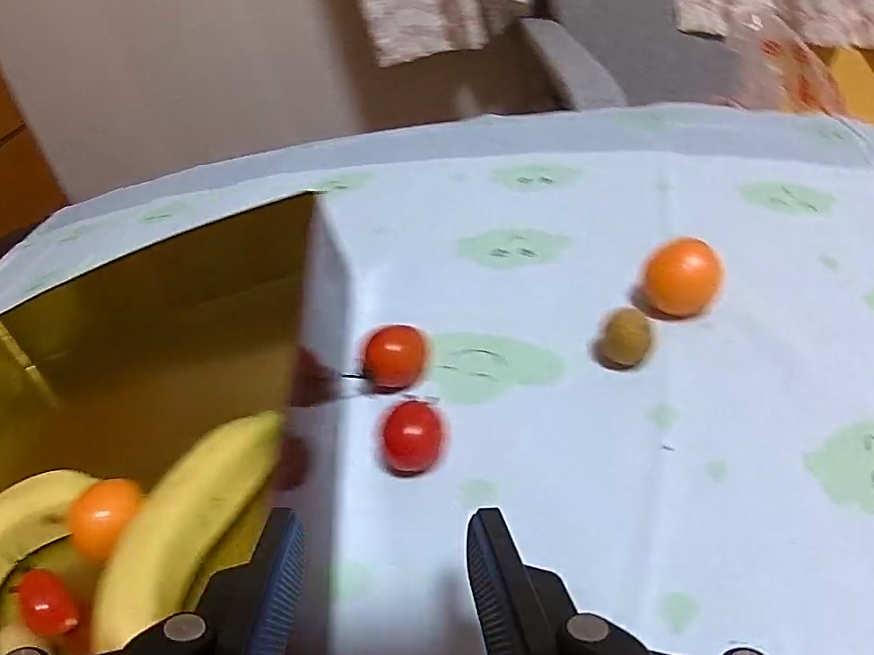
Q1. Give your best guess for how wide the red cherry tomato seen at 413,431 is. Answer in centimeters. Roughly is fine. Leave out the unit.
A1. 2

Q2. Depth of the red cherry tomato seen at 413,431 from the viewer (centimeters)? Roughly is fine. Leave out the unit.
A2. 20

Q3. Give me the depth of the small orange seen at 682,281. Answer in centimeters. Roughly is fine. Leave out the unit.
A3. 22

